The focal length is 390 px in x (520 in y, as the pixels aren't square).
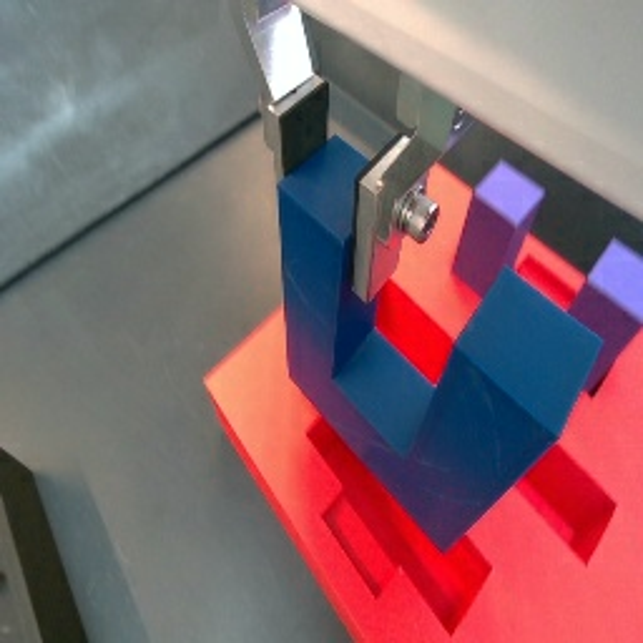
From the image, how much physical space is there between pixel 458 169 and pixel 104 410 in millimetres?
365

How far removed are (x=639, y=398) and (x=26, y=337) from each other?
17.64 inches

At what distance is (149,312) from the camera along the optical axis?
336 mm

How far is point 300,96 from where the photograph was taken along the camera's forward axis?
133 mm

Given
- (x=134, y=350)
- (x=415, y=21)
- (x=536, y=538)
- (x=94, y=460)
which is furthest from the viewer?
(x=134, y=350)

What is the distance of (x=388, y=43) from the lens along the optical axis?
7.6cm

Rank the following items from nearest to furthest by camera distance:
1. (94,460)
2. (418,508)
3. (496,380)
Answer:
(496,380)
(418,508)
(94,460)

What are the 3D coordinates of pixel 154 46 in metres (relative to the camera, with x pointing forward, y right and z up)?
(0.402, -0.165, 0.213)

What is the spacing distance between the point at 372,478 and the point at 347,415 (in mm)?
84

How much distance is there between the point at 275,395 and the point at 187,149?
272 millimetres

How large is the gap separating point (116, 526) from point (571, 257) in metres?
0.393

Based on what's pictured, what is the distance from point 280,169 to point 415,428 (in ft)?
0.336

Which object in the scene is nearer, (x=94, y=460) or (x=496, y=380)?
(x=496, y=380)

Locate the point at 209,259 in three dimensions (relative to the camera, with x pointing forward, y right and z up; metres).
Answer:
(0.360, -0.096, 0.042)

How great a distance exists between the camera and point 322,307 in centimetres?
15.7

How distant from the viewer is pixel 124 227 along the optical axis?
0.383 metres

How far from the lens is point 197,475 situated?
0.273 meters

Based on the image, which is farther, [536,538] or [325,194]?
[536,538]

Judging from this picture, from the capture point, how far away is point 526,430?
0.106 metres

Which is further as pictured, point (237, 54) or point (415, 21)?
point (237, 54)

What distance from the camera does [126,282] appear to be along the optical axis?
0.352 m

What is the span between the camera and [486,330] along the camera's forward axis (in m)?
0.115

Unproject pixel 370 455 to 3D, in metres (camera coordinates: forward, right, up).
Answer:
(0.192, 0.027, -0.050)
